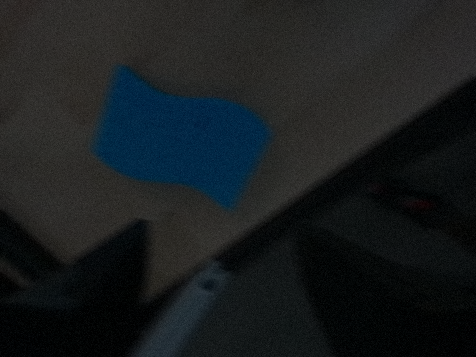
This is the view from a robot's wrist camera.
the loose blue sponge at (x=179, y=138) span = 11 cm
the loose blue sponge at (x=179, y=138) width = 6 cm
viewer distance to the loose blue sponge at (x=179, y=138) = 22 cm
